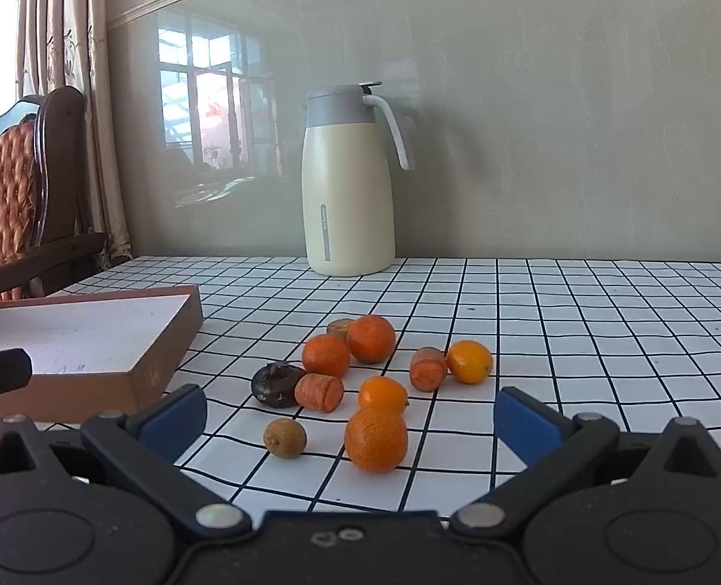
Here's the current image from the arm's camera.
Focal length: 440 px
Seen from the camera, the checked tablecloth at (601, 333) lies at a depth of three hundred ninety-three millimetres.
Looking through the camera, the largest orange at (376, 439) is about two hundred forty-two millimetres away.
From the viewpoint of this photo, the spot at pixel (384, 372) is three hundred sixty-eight millimetres away.
Measured from the camera, the spot at pixel (362, 299) is five hundred forty-three millimetres away.
In the depth comparison of the spot at pixel (546, 157) and the spot at pixel (281, 452), the closer one is the spot at pixel (281, 452).
